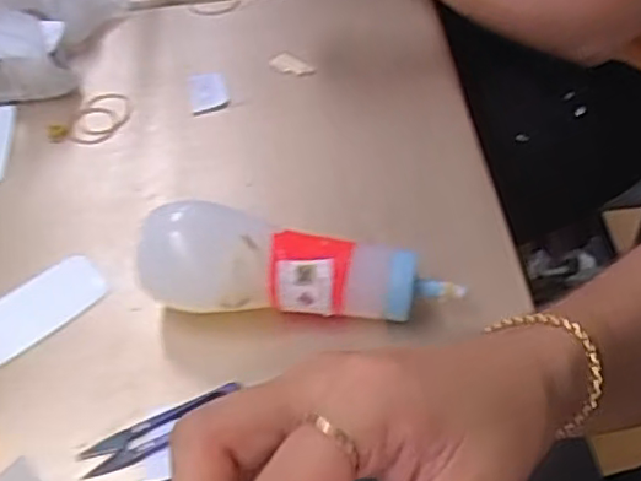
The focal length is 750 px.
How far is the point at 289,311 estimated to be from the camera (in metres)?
0.490

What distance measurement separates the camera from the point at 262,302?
0.483 m

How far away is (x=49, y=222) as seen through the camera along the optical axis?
1.952ft

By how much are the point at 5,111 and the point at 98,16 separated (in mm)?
152

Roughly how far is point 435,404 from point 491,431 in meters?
0.023

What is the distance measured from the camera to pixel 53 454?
446 millimetres

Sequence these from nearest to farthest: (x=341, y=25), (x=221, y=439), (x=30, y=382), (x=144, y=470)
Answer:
(x=221, y=439) → (x=144, y=470) → (x=30, y=382) → (x=341, y=25)

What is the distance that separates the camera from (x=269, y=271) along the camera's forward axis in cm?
47.6

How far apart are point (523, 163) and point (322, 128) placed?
23.6cm

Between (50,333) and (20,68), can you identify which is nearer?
(50,333)

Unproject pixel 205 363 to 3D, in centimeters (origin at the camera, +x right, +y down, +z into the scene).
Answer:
(-7.4, 7.9, 48.2)

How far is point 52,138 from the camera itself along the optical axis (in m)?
0.641

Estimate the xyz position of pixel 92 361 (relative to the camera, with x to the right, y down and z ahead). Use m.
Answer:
(-0.150, 0.080, 0.496)

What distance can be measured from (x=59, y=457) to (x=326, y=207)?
254 mm

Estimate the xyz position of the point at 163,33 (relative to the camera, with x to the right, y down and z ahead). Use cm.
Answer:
(-15.3, -20.2, 74.2)

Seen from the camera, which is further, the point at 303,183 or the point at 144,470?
the point at 303,183

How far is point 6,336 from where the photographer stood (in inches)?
20.16

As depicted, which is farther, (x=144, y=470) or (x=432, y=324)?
(x=432, y=324)

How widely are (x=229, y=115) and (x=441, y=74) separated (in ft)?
0.624

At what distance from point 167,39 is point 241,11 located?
0.084 meters

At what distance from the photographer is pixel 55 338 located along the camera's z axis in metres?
0.509

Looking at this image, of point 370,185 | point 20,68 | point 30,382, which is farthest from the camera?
point 20,68

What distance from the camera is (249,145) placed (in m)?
0.631
